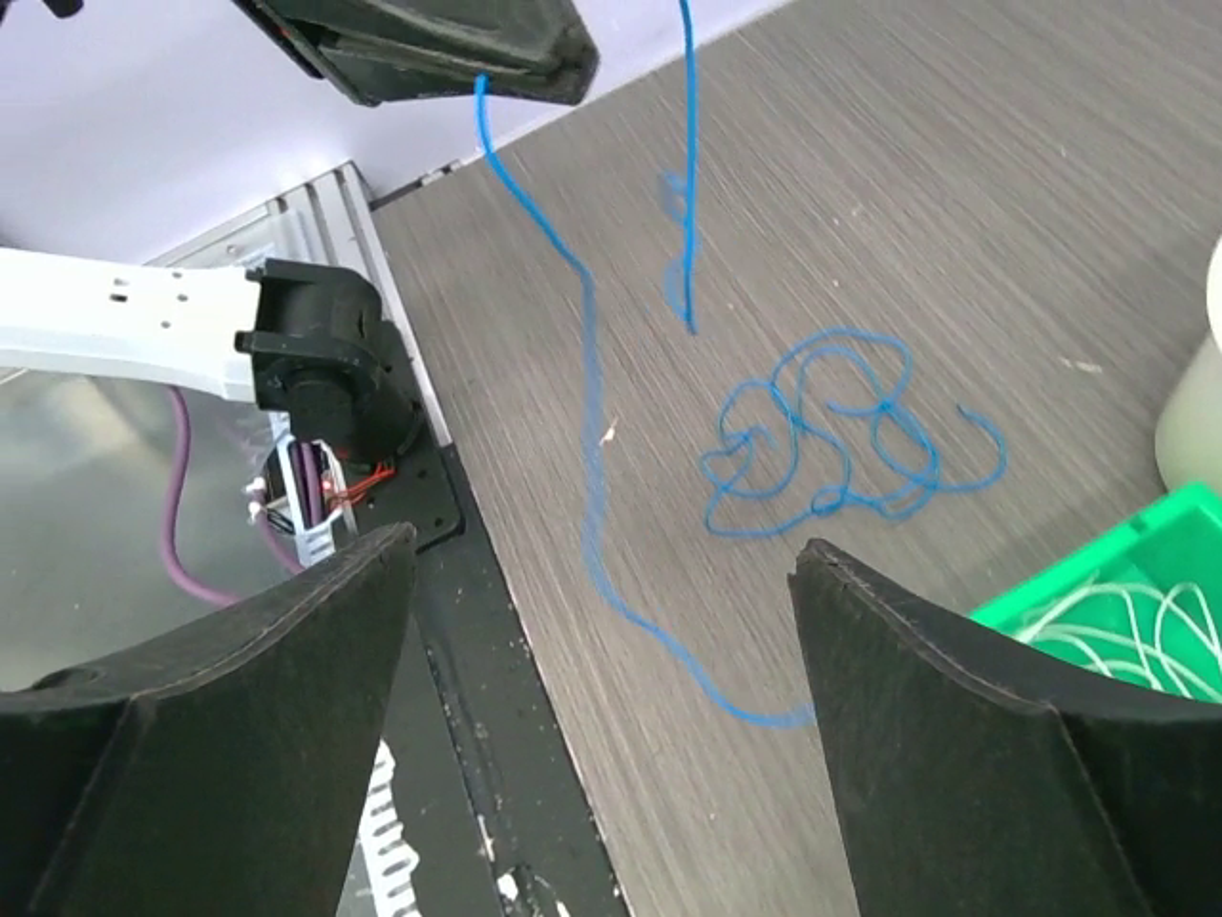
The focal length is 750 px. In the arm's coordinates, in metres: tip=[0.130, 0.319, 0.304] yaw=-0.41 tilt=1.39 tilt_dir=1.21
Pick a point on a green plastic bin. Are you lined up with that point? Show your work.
Green plastic bin: pixel (1169, 545)
Going straight down, the gripper lands at: (738, 749)
Offset right in the picture ≈ 0.213 m
Offset up in the picture ≈ 0.076 m
Picture right, in the arm's axes = (cos(yaw), sin(yaw)) = (cos(-0.41), sin(-0.41)) = (0.917, -0.399)
Picture up, in the arm's axes = (-sin(yaw), cos(yaw)) = (0.399, 0.917)
Move = offset right * picture right + offset up * picture up = 0.213 * (0.917, -0.399) + 0.076 * (0.399, 0.917) = (0.226, -0.015) m
Goal = tip + move = (0.130, 0.319) + (0.226, -0.015) = (0.356, 0.304) m
Distance to move = sqrt(0.226^2 + (-0.015)^2) = 0.226 m
Lined up (within 0.02 m)? 0.226 >= 0.02, so no
